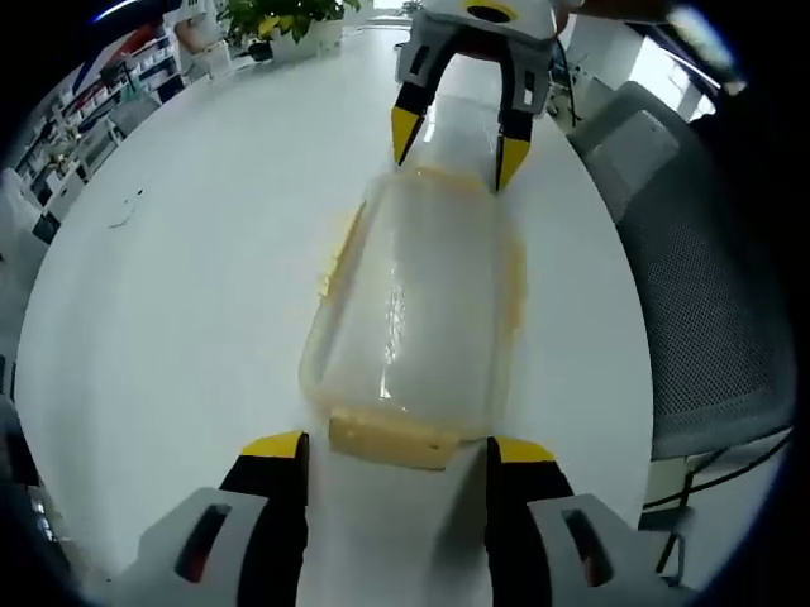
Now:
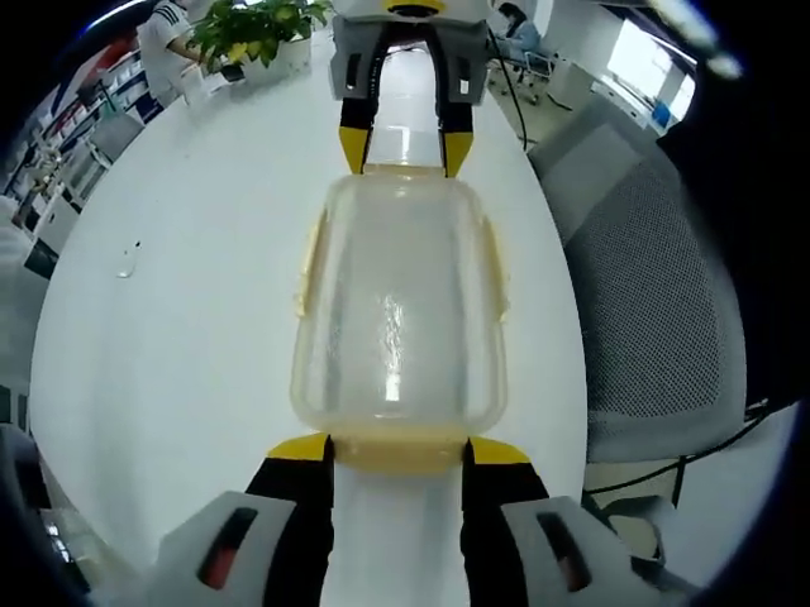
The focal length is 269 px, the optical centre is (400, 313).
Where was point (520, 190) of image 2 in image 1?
[565, 166]
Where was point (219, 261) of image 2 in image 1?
[227, 206]
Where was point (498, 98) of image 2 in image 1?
hidden
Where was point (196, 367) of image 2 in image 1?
[178, 324]
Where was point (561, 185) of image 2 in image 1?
[602, 168]
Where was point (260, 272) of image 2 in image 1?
[274, 214]
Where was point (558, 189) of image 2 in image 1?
[600, 172]
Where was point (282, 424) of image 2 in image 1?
[281, 404]
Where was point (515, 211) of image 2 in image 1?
[564, 183]
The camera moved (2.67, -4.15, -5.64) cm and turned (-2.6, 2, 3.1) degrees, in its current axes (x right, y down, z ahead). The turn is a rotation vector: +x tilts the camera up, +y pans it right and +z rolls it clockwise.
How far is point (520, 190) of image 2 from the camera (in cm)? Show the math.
In image 1: (565, 166)
Lens distortion: too large to triangulate
Depth ≈ 30.4 cm
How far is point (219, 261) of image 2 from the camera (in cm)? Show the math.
In image 1: (227, 206)
Lens distortion: too large to triangulate
Depth ≈ 24.2 cm
